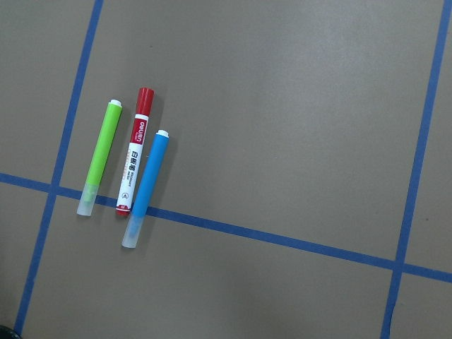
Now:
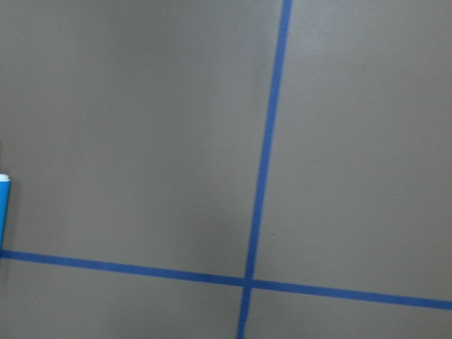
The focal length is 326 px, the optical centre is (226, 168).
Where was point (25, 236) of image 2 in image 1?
[174, 196]
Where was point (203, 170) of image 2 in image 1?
[361, 147]
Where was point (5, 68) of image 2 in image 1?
[180, 34]
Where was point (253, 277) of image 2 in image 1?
[405, 261]
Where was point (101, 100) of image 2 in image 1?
[268, 72]
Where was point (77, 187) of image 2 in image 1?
[234, 151]
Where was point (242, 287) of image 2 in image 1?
[393, 270]
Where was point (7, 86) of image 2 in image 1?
[179, 50]
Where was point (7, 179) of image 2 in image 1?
[167, 136]
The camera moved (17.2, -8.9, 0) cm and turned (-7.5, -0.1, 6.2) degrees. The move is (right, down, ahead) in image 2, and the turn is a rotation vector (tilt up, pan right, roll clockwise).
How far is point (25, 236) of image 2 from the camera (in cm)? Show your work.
Match in image 1: (174, 196)
Lens distortion: small
Without the rotation = (174, 196) rotated by (7.5, 0.1, -6.2) degrees = (176, 159)
Disparity in x = 176 - 25 = 151 px
Pixels from centre = 176 - 226 = -50 px
Depth = (focal length * move right - pixels from centre * move ahead) / disparity = (326 * 17.2 - (-50) * 0) / 151 = (5607.2 - 0) / 151 = 5607.2 / 151 = 37.1 cm
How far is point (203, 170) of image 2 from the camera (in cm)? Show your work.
Match in image 1: (361, 147)
Lens distortion: small
Without the rotation = (361, 147) rotated by (7.5, 0.1, -6.2) degrees = (359, 89)
Disparity in x = 359 - 203 = 156 px
Pixels from centre = 359 - 226 = 133 px
Depth = (focal length * move right - pixels from centre * move ahead) / disparity = (326 * 17.2 - 133 * 0) / 156 = (5607.2 - 0) / 156 = 5607.2 / 156 = 35.9 cm
